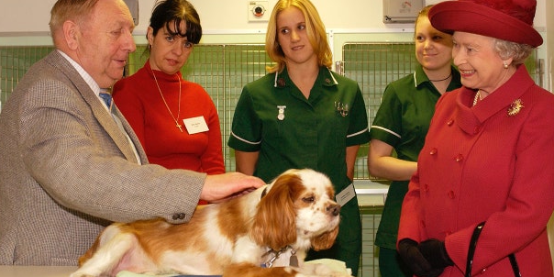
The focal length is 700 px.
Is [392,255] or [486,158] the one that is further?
[392,255]

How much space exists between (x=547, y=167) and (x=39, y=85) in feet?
5.32

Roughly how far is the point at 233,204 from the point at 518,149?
0.97 meters

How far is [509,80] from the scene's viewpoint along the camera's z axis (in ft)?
7.91

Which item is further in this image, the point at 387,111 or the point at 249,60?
the point at 249,60

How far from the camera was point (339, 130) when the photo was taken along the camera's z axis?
12.3ft

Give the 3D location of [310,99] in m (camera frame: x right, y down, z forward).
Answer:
(0.18, -0.21, 3.78)

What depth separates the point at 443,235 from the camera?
8.19 feet

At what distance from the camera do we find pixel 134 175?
2.01m

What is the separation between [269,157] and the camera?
374cm

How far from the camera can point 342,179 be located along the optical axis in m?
3.77

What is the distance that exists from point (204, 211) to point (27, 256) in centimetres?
62

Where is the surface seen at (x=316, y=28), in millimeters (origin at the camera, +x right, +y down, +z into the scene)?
(217, -596, 3814)

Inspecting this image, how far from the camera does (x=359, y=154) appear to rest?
5.14m

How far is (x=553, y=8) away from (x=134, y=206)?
3777 mm

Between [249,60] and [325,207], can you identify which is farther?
[249,60]

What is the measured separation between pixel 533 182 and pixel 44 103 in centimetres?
155

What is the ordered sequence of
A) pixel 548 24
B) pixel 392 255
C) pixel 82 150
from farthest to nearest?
pixel 548 24, pixel 392 255, pixel 82 150

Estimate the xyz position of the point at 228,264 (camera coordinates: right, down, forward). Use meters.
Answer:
(-0.15, 0.41, 2.26)

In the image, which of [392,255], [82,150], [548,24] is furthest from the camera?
[548,24]

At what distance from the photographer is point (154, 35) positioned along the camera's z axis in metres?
3.92

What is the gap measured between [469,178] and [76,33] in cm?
150

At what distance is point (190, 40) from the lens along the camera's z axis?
3897 mm
